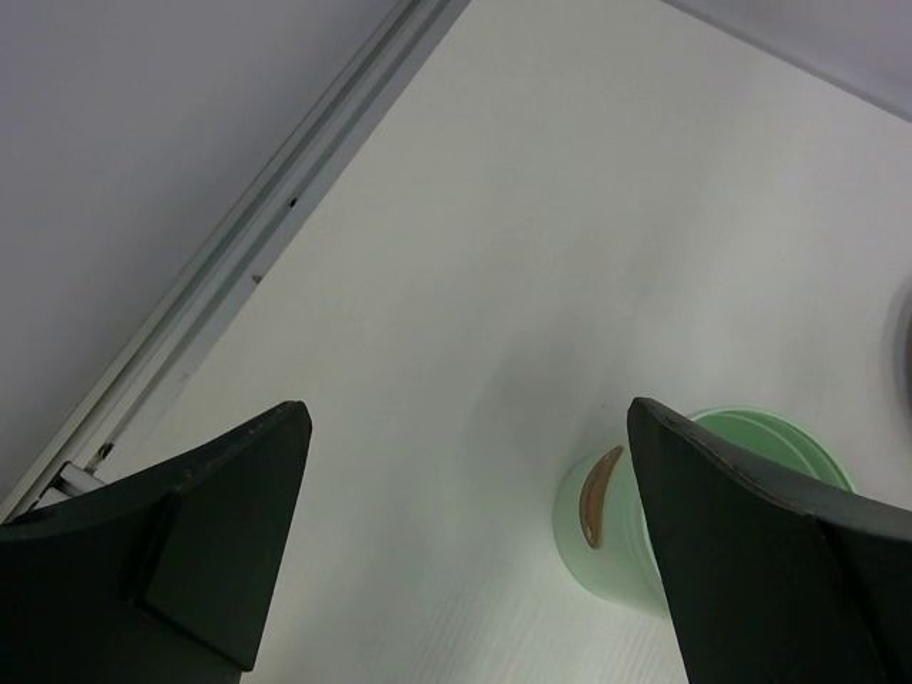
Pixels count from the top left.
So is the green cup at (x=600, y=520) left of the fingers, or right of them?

Right.

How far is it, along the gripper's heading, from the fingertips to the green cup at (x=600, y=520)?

3.3 centimeters.

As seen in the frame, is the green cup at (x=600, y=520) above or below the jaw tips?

Below.

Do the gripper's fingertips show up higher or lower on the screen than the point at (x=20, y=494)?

Higher.

